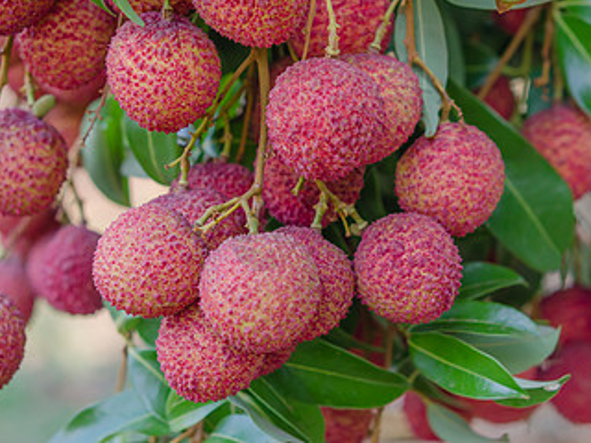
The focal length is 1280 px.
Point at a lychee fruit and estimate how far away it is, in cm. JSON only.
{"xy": [325, 119], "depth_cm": 32.5}
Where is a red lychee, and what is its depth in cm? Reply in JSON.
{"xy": [451, 178], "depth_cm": 35.8}
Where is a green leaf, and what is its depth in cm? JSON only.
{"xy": [525, 192], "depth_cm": 42.7}
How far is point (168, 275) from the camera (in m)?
0.33
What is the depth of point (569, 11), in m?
0.45
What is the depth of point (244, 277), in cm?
31.8
